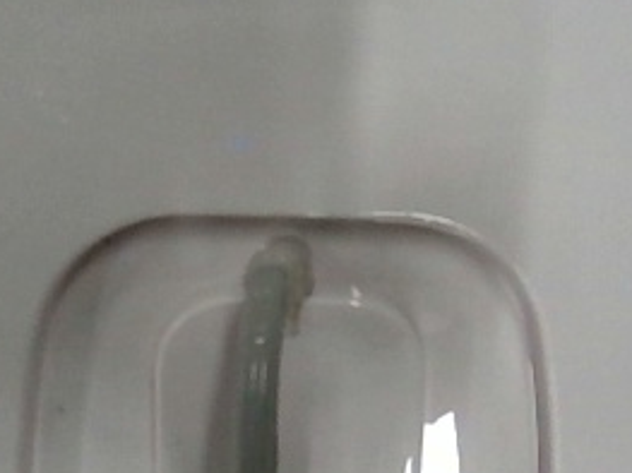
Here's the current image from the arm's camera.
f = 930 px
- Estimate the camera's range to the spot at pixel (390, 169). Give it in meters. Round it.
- The distance from the camera to the spot at pixel (390, 169) is 0.16 meters.
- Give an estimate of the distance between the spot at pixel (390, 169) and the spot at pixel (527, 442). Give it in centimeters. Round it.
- Taking depth into account, the spot at pixel (390, 169) and the spot at pixel (527, 442) are 6 centimeters apart.
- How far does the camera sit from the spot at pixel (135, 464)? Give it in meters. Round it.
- The camera sees the spot at pixel (135, 464) at a depth of 0.18 meters.
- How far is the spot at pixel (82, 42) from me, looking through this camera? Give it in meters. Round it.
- Relative to the camera, the spot at pixel (82, 42) sits at a depth of 0.15 meters.
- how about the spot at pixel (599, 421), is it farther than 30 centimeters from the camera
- No
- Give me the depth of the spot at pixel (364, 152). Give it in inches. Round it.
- Along the camera's viewing axis, the spot at pixel (364, 152) is 6 inches out.
